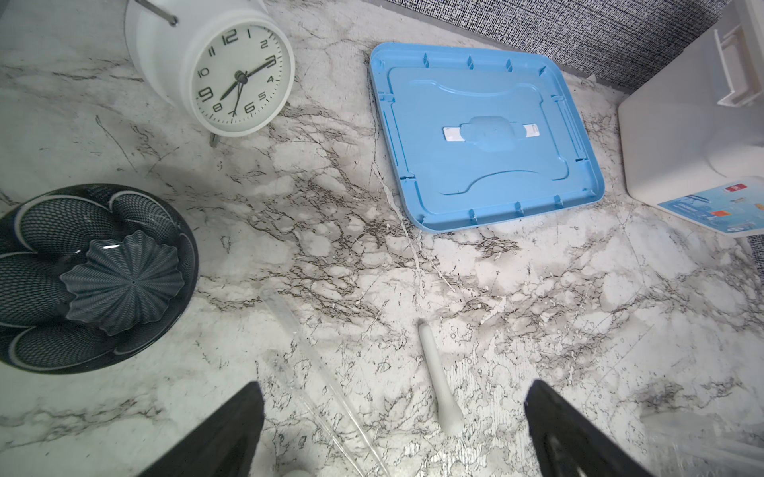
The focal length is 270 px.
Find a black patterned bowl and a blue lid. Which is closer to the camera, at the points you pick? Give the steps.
Black patterned bowl: pixel (99, 259), depth ≈ 20.4 cm
Blue lid: pixel (492, 154), depth ≈ 36.7 cm
Depths: 20.4 < 36.7
Closer: black patterned bowl
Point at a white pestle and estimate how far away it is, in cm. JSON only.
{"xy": [449, 413], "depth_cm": 25.5}
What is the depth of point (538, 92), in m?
0.430
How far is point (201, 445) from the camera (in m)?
0.068
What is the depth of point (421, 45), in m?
0.359
